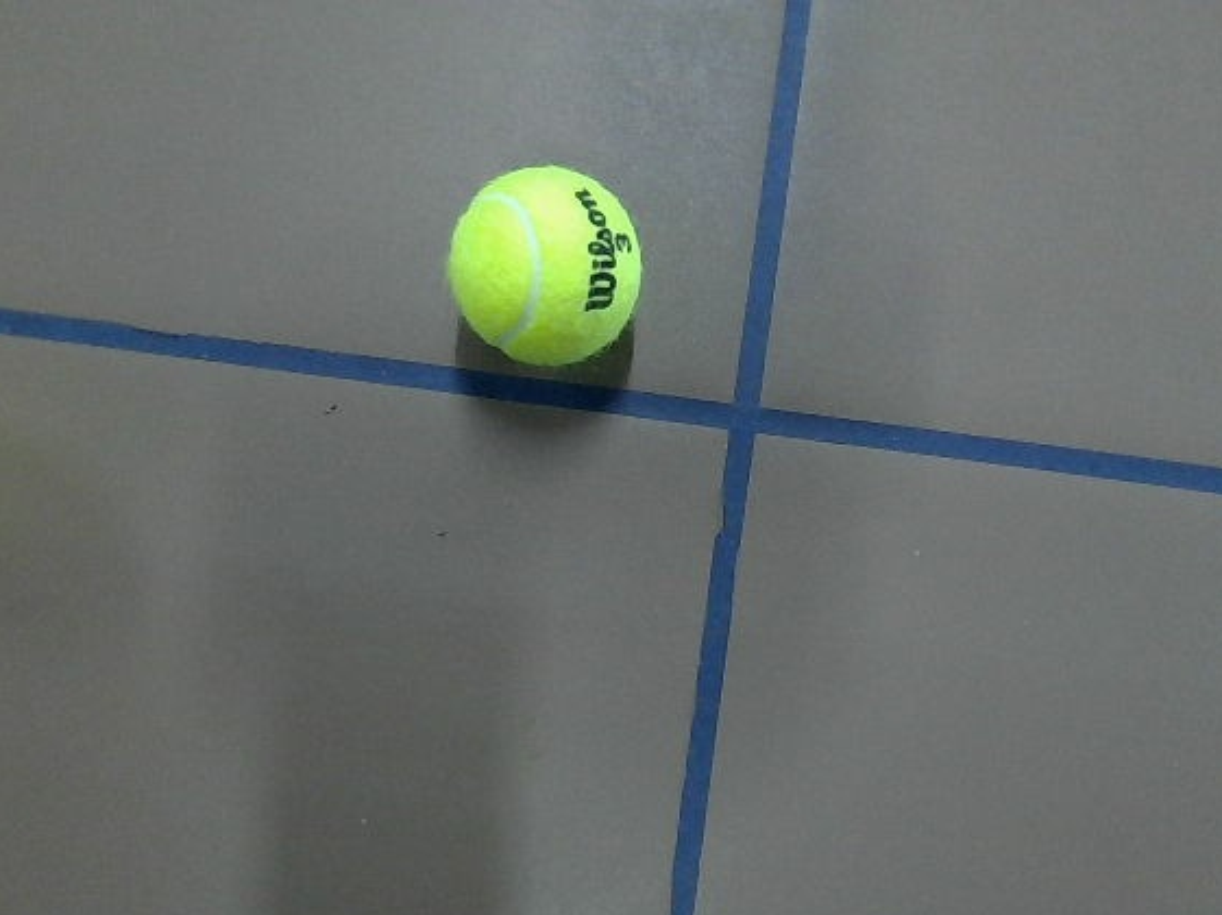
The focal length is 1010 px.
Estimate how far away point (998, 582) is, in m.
0.386
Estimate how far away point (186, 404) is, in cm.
39.0
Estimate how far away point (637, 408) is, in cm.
38.9
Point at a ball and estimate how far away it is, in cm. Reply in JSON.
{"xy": [543, 251], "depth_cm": 32.7}
